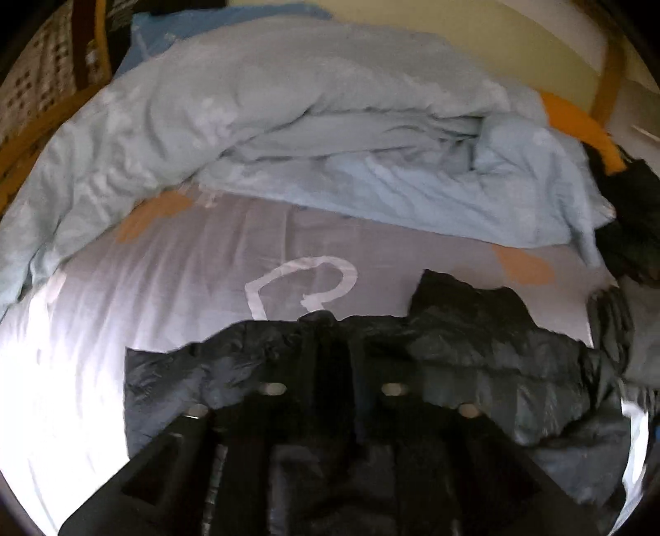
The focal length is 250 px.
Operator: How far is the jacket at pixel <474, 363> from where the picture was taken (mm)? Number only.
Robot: 173
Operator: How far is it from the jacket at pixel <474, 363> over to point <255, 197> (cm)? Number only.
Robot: 34.8
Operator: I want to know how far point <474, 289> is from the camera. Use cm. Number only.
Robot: 23.4
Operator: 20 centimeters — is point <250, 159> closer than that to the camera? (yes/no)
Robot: No.
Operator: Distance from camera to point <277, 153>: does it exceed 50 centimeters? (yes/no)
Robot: No.
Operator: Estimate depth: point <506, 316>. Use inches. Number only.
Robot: 8.3
